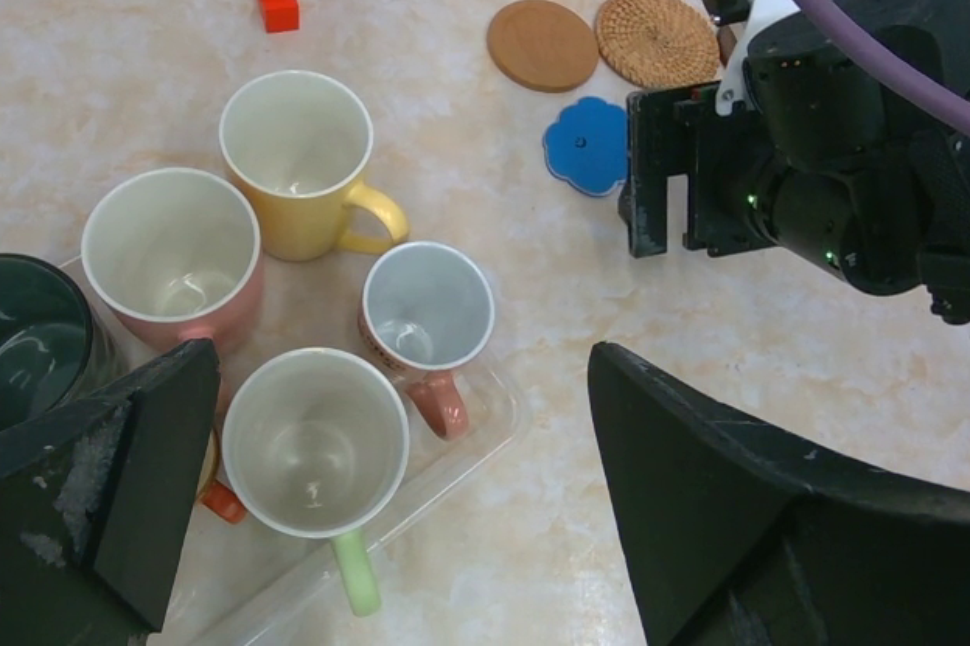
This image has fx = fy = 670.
| the tan coaster @ (540, 36) width estimate | 9.0 cm |
| the yellow cup @ (297, 126)-the blue scalloped coaster @ (586, 134) closer to camera | the yellow cup |
| the tan coaster @ (540, 36) vs the pink cup @ (170, 241) farther | the tan coaster |
| Euclidean distance the blue scalloped coaster @ (586, 134) to the pink cup @ (170, 241) | 31.1 cm |
